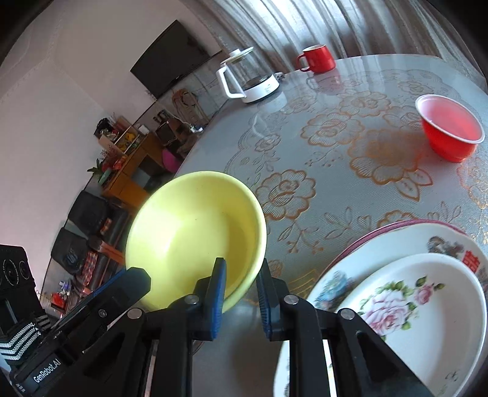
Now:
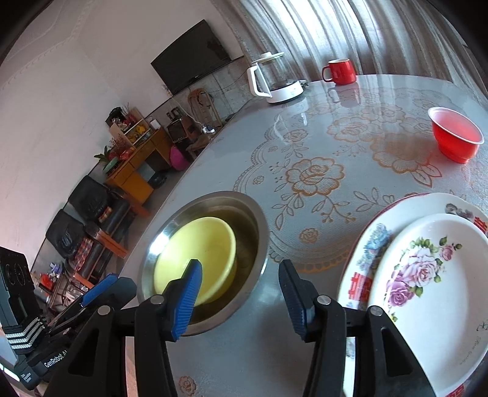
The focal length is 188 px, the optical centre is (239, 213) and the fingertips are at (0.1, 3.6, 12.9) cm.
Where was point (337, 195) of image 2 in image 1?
[305, 219]
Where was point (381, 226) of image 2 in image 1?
[339, 274]
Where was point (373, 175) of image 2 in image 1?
[348, 190]
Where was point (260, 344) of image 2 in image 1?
[237, 365]
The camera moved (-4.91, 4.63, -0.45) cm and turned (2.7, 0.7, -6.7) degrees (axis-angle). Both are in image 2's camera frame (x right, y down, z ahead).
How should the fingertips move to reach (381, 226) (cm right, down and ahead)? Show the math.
Same point in image 1: (339, 274)
Lens distortion: too large to triangulate
Depth by eye: about 11.7 cm
Right of the camera: about 11.2 cm
Down from the camera: about 1.1 cm
From the fingertips = (right, down, depth) - fingertips = (11.2, 1.1, 11.7) - (0.1, 3.6, 12.9) = (11.1, -2.5, -1.2) cm
Would closing now pinch that exact spot? no
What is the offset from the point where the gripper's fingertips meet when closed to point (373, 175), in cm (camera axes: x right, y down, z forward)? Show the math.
Same point in image 1: (348, 190)
Lens distortion: too large to triangulate
Depth by eye: about 19.5 cm
Right of the camera: about 17.3 cm
Down from the camera: about -4.9 cm
From the fingertips = (right, down, depth) - fingertips = (17.3, -4.9, 19.5) - (0.1, 3.6, 12.9) = (17.2, -8.5, 6.6) cm
Would closing now pinch that exact spot? no
